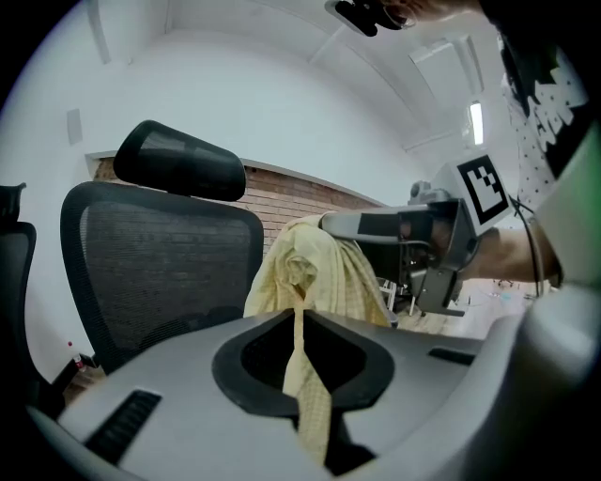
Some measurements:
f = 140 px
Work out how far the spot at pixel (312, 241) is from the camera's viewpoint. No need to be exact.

5 inches

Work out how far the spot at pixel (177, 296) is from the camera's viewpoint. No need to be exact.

9 inches

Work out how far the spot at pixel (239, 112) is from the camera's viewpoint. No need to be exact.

31 inches

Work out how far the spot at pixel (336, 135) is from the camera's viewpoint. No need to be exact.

49 inches

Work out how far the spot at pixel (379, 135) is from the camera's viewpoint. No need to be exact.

66 inches

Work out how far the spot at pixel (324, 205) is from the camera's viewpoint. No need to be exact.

52 inches

